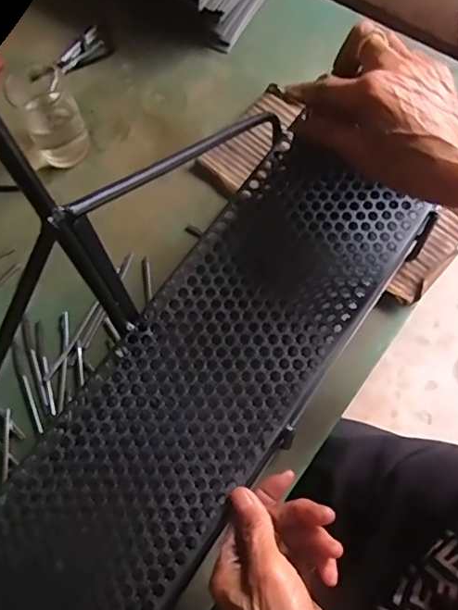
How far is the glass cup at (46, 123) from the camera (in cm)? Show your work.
Opposite edges: (25, 69), (74, 166)
Actual size: about 10.8 cm
Apparent size = sqrt((74 - 25)^2 + (166 - 69)^2) = 109 px
Focal length: about 520 px
Depth = focal length * actual size / apparent size = 520 * 10.8 / 109 = 51.5 cm
